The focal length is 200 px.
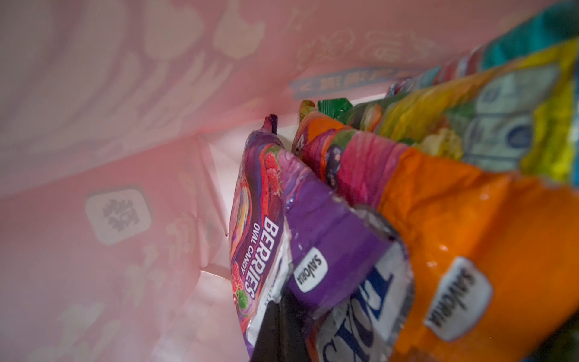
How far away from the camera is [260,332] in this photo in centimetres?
7.3

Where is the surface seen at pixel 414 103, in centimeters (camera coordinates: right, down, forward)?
(4.6, -2.8, 7.0)

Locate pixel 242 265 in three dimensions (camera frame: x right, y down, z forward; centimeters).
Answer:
(-2.0, 3.6, 10.7)

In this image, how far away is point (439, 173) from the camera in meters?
0.053

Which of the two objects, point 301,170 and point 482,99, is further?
point 301,170

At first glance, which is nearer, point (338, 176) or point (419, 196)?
point (419, 196)

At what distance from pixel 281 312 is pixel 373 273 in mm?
40

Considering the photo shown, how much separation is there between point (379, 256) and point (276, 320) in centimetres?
4.5

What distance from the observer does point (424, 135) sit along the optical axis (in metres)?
0.063

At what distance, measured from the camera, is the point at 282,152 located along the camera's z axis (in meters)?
0.095

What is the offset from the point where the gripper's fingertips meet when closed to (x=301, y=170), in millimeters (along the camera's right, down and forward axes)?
(8, -58, -12)

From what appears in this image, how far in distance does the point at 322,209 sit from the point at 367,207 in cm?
1.4

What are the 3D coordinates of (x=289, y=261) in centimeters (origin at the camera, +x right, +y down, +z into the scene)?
(0.3, 2.5, 7.7)

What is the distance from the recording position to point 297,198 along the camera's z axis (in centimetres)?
7.8

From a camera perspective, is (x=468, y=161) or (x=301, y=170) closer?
(x=468, y=161)

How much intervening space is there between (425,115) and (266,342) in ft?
0.283

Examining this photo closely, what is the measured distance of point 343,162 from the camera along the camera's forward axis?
81 millimetres

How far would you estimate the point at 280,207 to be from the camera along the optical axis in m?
0.087

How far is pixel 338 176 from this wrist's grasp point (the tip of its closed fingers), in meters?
0.062

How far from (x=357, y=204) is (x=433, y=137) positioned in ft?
0.094

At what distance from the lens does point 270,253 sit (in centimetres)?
8.9

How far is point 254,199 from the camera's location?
104 mm
